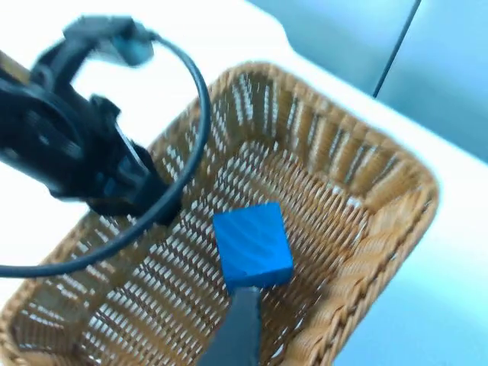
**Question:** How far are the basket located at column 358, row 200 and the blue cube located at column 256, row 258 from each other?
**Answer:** 0.154 metres

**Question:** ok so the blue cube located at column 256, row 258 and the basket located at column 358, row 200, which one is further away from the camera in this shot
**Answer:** The basket

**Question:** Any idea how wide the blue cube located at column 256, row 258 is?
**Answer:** 0.057 metres

